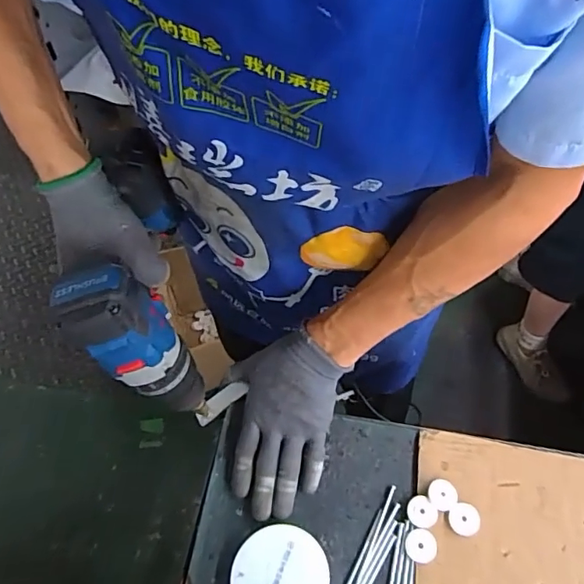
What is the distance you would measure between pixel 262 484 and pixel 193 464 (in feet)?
2.599

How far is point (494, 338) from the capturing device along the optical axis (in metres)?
1.378

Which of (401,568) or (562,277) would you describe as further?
(562,277)

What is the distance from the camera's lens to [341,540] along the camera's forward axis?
0.477 meters

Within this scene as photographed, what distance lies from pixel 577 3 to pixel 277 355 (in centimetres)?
38.5

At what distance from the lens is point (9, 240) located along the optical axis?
1.622m

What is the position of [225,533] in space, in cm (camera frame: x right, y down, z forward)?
(-6.2, 22.6, 48.1)

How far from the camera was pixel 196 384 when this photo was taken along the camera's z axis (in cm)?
48.2

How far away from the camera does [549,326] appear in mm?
1217

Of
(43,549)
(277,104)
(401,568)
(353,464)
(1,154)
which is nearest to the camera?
(277,104)

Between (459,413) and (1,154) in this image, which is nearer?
(459,413)

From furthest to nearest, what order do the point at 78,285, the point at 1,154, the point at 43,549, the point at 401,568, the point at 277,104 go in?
the point at 1,154, the point at 43,549, the point at 401,568, the point at 78,285, the point at 277,104

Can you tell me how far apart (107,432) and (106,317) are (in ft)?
3.428

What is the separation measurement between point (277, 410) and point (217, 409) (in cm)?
7.4

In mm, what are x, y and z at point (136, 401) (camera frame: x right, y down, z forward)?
(-391, 276, 1312)

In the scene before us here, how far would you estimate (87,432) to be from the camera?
1292 millimetres

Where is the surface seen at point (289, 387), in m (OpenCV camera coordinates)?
(-0.002, 0.095, 0.508)

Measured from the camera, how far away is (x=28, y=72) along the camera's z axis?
1.237 feet

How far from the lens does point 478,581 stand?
45.2 cm

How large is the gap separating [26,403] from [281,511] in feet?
3.550

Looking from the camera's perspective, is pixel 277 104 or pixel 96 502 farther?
pixel 96 502

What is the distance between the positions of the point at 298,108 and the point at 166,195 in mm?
286

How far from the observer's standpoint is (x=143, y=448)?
125.7 centimetres
